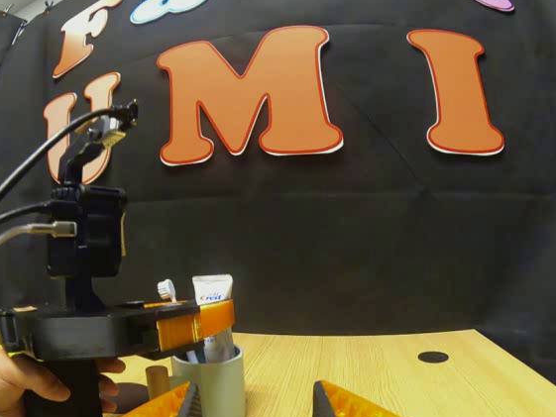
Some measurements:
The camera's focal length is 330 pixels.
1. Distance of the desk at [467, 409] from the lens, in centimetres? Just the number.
24.9
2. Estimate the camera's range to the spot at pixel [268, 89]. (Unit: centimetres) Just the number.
55.3
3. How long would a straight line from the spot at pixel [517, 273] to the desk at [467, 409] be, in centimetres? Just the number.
35.8
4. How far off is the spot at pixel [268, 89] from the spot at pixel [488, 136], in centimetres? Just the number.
41.0
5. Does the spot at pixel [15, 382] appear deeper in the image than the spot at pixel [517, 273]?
nope
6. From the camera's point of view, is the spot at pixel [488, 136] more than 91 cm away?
nope
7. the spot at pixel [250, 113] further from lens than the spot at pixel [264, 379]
yep
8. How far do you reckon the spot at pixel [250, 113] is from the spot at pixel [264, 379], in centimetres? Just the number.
50.7
